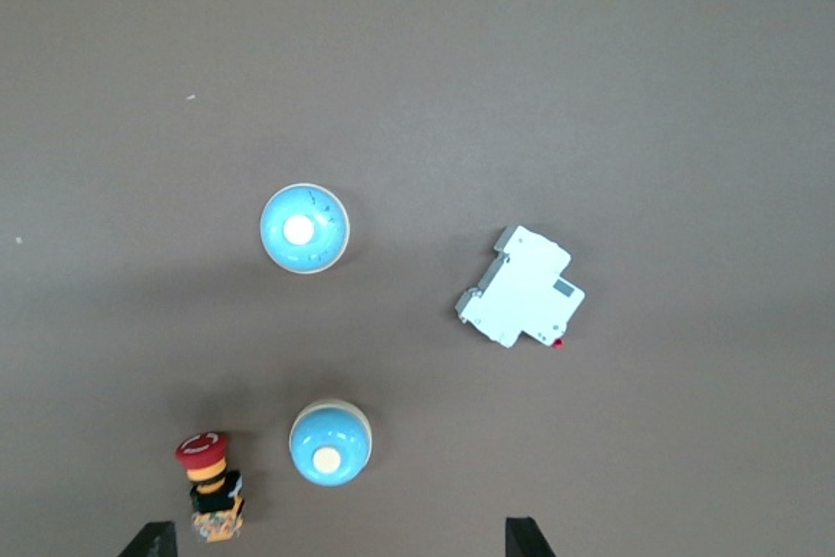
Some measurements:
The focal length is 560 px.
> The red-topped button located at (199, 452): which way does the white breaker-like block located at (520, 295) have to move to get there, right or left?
Left.
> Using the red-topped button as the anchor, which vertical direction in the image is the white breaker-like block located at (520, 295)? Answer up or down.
Up.
